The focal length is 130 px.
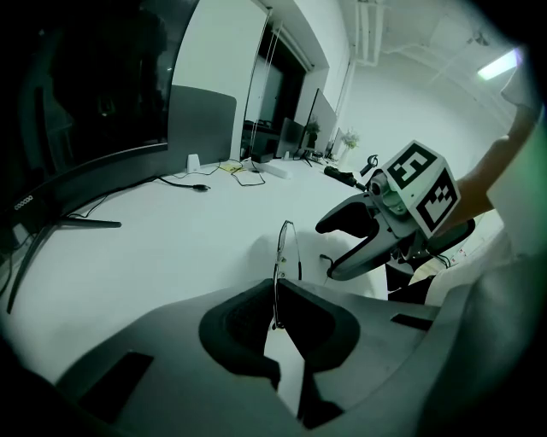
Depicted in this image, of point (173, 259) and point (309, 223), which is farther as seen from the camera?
point (309, 223)

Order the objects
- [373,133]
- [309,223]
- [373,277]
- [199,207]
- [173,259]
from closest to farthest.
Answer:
1. [173,259]
2. [373,277]
3. [199,207]
4. [309,223]
5. [373,133]

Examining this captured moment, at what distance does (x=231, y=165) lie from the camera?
0.490 metres

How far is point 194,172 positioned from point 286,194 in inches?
12.28

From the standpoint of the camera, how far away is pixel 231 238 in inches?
8.32

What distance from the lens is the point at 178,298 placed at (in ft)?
0.389

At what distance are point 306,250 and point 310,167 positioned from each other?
743 mm

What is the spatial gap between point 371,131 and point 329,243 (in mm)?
2941

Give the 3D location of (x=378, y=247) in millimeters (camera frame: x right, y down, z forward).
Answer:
(117, 32, 123)

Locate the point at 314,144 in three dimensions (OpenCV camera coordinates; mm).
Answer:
(309, -584, 909)

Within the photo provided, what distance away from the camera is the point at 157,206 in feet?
0.720

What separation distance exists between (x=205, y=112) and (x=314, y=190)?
455mm

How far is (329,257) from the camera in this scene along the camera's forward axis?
224 mm

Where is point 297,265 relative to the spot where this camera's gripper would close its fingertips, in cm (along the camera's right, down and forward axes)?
(2.8, 2.1, 8.9)

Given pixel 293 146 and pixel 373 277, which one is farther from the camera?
pixel 293 146

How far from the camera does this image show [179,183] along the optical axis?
0.308 metres

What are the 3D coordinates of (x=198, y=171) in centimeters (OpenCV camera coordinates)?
(-25.9, -15.9, 38.5)

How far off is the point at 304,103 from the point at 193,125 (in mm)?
1467

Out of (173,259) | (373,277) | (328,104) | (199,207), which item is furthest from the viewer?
(328,104)

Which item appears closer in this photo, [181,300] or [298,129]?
[181,300]

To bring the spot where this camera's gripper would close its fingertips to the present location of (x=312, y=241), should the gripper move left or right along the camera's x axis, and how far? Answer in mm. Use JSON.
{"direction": "right", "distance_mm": 66}

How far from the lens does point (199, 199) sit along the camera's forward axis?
0.275 m

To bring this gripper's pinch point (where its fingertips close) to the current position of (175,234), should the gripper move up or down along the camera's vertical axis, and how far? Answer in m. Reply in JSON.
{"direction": "up", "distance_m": 0.027}

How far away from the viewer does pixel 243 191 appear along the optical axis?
347 millimetres

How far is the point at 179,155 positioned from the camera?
314 millimetres

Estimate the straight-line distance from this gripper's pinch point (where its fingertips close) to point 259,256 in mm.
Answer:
94

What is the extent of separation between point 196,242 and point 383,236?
0.261 metres
